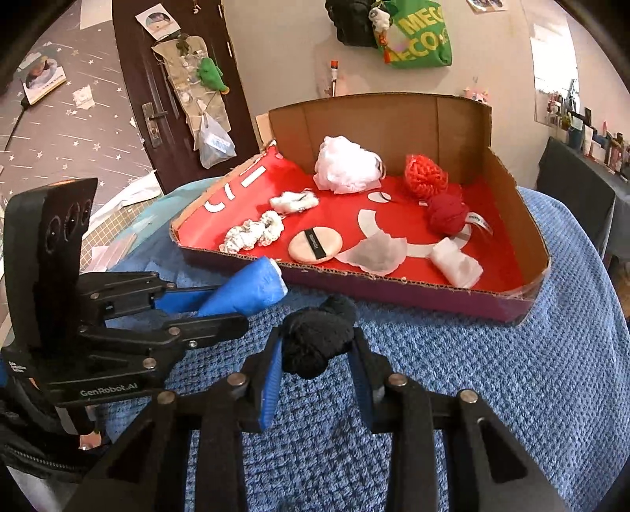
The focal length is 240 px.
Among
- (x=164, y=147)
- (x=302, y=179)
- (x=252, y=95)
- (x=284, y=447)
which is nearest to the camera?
(x=284, y=447)

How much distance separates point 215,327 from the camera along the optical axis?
12.8 centimetres

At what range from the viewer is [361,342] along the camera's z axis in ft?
0.34

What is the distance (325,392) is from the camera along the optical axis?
146mm

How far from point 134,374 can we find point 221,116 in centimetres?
154.9

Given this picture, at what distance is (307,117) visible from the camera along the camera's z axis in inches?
13.14

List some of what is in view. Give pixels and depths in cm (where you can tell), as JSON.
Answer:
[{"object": "dark door", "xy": [177, 79]}, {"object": "black yarn ball", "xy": [319, 338], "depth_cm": 10.2}, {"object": "blue knit blanket", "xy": [512, 394]}, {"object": "red-lined tray", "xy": [393, 291], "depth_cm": 16.2}]

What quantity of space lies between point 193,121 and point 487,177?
1.37 m

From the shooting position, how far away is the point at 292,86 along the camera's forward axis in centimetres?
111.2

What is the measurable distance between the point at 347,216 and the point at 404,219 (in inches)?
2.71

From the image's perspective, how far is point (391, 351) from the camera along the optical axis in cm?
15.9

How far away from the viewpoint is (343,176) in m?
0.30

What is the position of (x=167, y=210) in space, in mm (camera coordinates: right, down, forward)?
(-362, -154, 494)

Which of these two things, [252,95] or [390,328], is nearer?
[390,328]

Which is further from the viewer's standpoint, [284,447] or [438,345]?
[438,345]

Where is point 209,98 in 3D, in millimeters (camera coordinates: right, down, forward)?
(-612, -1007, 1020)

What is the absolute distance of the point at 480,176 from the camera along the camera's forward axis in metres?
0.27

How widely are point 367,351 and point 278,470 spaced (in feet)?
0.32
